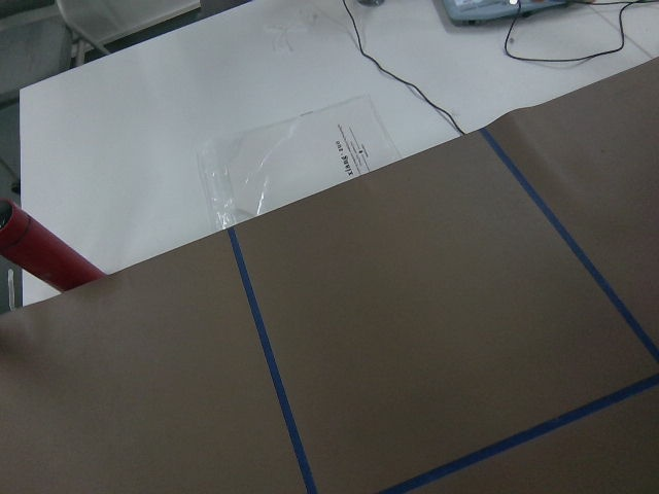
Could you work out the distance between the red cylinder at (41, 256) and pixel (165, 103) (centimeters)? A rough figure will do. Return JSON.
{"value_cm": 47}

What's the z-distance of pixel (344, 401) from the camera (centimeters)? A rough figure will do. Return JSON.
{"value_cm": 55}

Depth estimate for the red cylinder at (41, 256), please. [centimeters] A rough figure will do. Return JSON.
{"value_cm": 66}

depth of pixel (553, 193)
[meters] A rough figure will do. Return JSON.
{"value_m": 0.64}

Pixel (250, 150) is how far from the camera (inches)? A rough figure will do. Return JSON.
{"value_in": 35}

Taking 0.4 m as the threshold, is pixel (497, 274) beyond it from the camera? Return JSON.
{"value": true}

